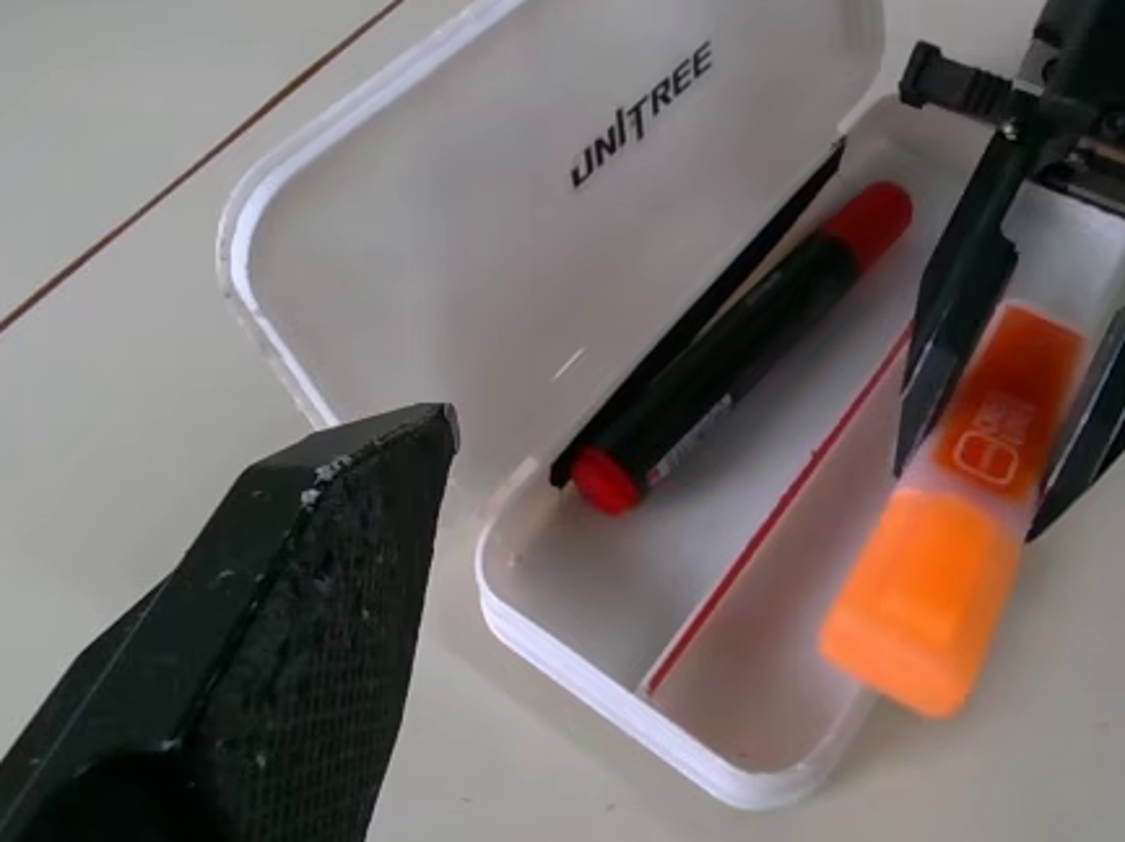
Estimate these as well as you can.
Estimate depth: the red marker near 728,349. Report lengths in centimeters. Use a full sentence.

From the lens, the red marker near 728,349 is about 25 cm away.

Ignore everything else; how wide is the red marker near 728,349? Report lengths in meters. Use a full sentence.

The width across the red marker near 728,349 works out to 0.02 m.

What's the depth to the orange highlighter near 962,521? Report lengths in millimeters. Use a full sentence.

From where the picture was taken, the orange highlighter near 962,521 is about 185 mm away.

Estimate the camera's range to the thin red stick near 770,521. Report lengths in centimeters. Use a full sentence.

The camera sees the thin red stick near 770,521 at a depth of 23 cm.

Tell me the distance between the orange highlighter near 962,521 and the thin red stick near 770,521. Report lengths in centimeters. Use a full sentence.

A string stretched from the orange highlighter near 962,521 to the thin red stick near 770,521 would measure 6 cm.

